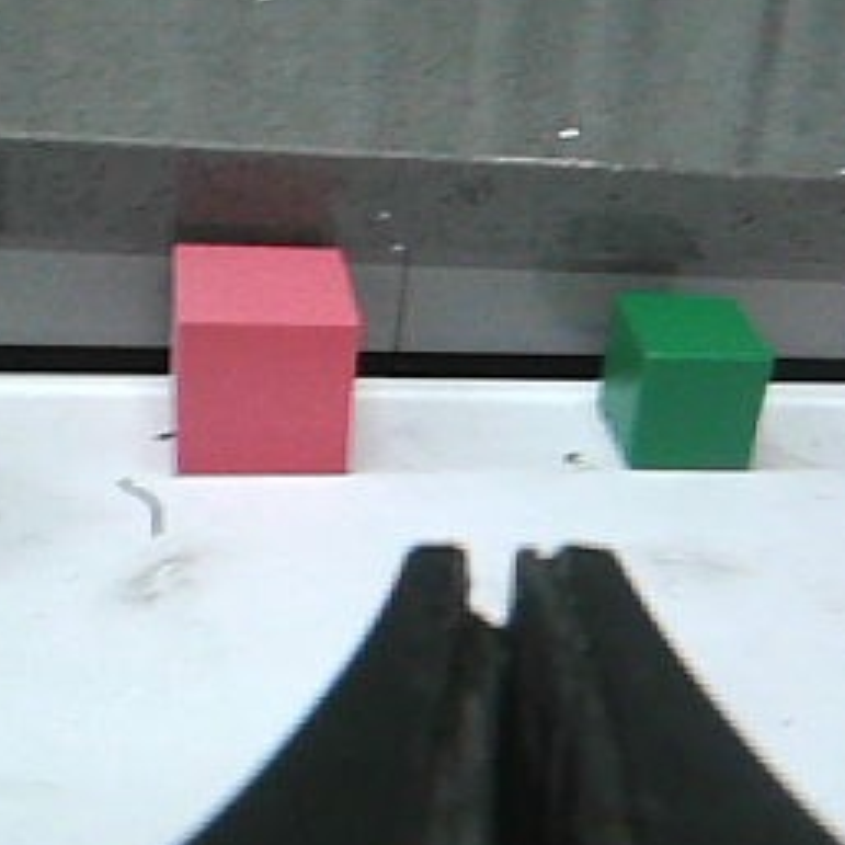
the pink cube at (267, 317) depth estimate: 53.4 cm
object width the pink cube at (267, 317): 6.0 cm
